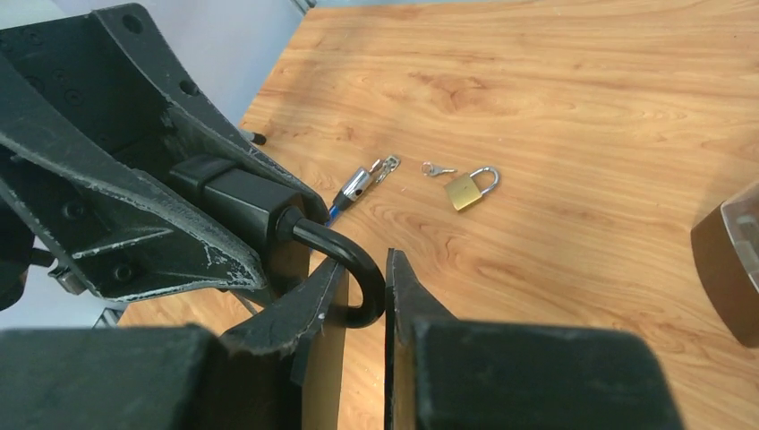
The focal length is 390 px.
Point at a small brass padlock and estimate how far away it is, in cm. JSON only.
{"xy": [462, 190], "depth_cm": 42.0}
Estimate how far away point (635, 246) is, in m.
0.325
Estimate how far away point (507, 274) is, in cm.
37.1
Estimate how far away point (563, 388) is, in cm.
3.0
